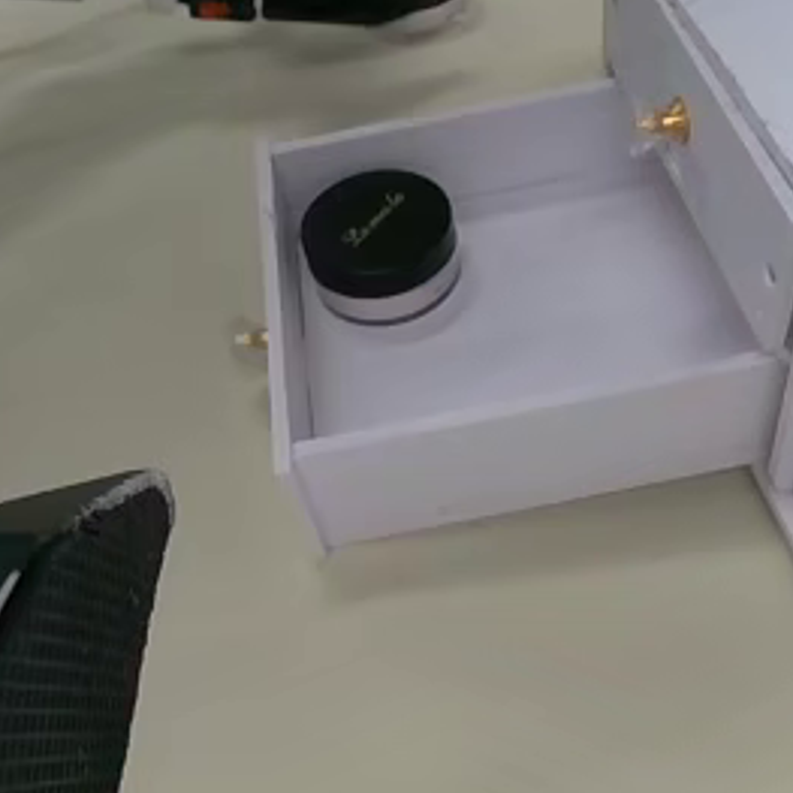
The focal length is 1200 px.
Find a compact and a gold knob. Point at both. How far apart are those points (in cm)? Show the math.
Compact: at (378, 233), depth ~ 39.6 cm
Gold knob: at (664, 122), depth ~ 34.3 cm
Offset in the image plane ~ 9.0 cm
Depth offset = 39.6 - 34.3 = 5.3 cm
Total distance = sqrt(offset in the image plane**2 + depth offset**2) = sqrt(9.0**2 + 5.3**2) = 10.4 cm
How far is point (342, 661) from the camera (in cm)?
33.3
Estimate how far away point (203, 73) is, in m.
0.523
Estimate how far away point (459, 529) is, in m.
0.361
